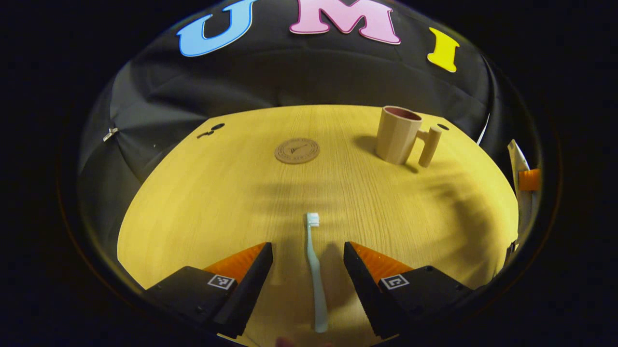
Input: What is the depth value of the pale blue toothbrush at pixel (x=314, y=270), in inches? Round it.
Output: 6
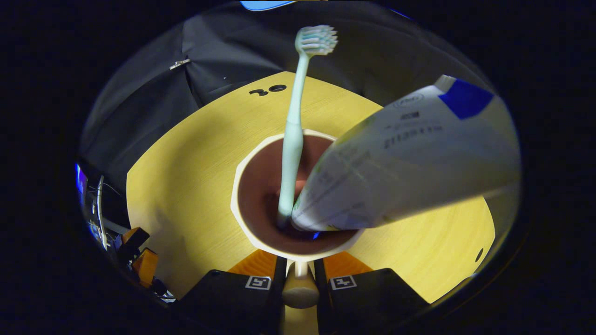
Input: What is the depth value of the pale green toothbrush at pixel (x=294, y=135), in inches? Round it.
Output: 3
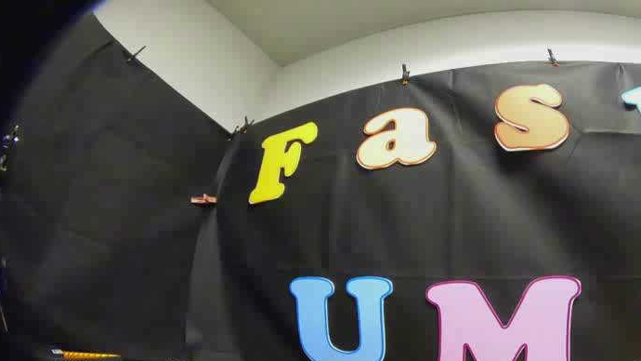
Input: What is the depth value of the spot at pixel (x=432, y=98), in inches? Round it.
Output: 35
